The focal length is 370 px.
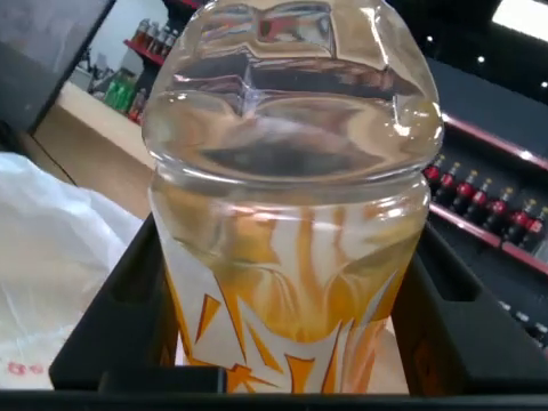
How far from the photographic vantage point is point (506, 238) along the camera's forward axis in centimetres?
179.8

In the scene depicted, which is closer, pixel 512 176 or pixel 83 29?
pixel 83 29

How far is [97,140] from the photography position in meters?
0.570

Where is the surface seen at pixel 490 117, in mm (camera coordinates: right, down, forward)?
(1287, -529, 2273)

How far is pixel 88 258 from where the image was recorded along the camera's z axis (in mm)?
393

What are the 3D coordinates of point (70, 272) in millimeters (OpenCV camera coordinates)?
(-221, 72, 388)

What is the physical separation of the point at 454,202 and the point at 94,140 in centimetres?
175.7

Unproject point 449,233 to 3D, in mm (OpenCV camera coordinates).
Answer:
(883, 142, 1921)

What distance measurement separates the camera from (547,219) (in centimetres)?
180.2

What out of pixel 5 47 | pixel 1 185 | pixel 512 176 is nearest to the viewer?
pixel 1 185

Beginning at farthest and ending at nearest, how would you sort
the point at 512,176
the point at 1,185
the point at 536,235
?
1. the point at 512,176
2. the point at 536,235
3. the point at 1,185

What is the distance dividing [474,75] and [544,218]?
1004mm

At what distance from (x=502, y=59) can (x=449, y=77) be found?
0.285 meters

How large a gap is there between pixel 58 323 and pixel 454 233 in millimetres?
1909

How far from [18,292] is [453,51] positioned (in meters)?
2.613

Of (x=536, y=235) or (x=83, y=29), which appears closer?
(x=83, y=29)

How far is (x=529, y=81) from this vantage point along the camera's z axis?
2.219 m

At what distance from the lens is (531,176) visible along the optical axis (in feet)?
7.014

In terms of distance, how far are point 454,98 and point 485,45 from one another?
326 millimetres

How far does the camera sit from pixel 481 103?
229.5 centimetres

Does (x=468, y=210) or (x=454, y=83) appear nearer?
(x=468, y=210)

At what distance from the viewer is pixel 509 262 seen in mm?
1832

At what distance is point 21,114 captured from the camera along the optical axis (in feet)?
1.753
